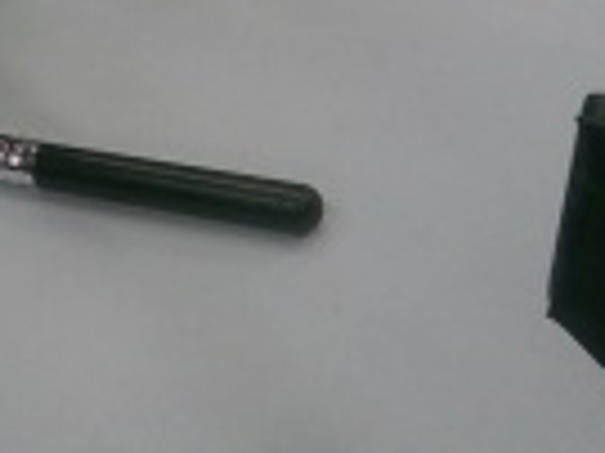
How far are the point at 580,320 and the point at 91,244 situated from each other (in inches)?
6.08

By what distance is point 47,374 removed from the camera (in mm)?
213

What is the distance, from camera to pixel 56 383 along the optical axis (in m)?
0.212

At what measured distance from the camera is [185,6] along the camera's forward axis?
0.303m

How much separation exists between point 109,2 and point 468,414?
0.178 meters

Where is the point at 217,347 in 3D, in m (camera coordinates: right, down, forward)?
(-0.019, 0.027, 0.216)

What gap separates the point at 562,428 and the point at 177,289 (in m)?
0.086

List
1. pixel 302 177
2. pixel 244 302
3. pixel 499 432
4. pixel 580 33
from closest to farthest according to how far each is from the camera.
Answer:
pixel 499 432
pixel 244 302
pixel 302 177
pixel 580 33

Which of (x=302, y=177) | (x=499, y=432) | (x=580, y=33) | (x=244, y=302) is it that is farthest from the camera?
(x=580, y=33)

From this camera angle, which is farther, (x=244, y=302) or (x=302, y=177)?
(x=302, y=177)

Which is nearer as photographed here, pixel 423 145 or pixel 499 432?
pixel 499 432

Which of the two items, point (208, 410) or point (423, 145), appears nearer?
point (208, 410)

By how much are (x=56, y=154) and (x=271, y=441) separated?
9.7 centimetres

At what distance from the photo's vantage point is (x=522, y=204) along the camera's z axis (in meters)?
0.241

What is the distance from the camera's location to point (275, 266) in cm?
23.1

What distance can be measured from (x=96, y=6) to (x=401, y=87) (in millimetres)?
104

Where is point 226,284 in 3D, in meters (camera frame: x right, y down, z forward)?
(-0.018, 0.013, 0.229)

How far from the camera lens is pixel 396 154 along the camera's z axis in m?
0.254

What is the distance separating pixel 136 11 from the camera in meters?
0.304

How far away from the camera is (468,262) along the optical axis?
0.753 feet

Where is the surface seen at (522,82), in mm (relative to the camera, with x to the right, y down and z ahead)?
(56, -38, 270)

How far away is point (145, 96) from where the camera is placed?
276 mm

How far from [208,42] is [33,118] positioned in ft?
0.188
